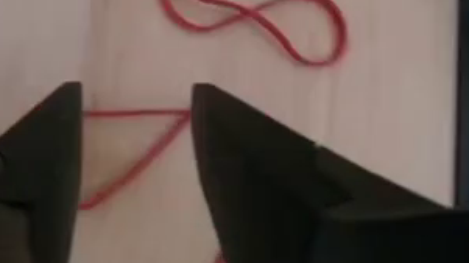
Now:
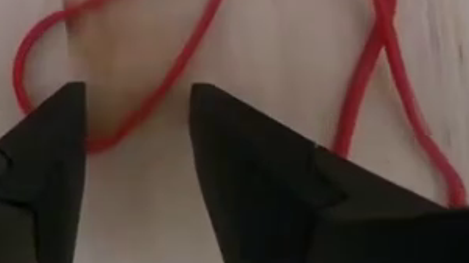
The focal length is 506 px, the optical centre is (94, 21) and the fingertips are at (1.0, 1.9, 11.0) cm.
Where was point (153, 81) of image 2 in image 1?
[126, 167]
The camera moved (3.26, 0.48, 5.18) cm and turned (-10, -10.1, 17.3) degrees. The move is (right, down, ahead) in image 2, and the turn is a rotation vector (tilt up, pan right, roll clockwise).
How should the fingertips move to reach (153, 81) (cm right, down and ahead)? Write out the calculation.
Match in image 1: (126, 167)
Lens distortion: small
With the camera's turn undone = (126, 167) rotated by (10, 10.1, -17.3) degrees = (243, 50)
Disparity in x = 243 − 153 = 90 px
Pixels from centre = 243 − 94 = 149 px
Depth = (focal length × move right − pixels from centre × move ahead) / disparity = (506 × 3.26 − 149 × 5.18) / 90 = (1649.56 − 771.82) / 90 = 877.74 / 90 = 9.8 cm
Right of the camera = (x − centre x) × depth / focal length = (153 − 94) × 9.8 / 506 = 1.1 cm
Down from the camera = (y − centre y) × depth / focal length = (81 − 21) × 9.8 / 506 = 1.2 cm
Offset = (right, down, depth) − fingertips = (1.1, 1.2, 9.8) − (1.0, 1.9, 11.0) = (0.1, -0.7, -1.2) cm
Would the fingertips close on that exact spot? maybe
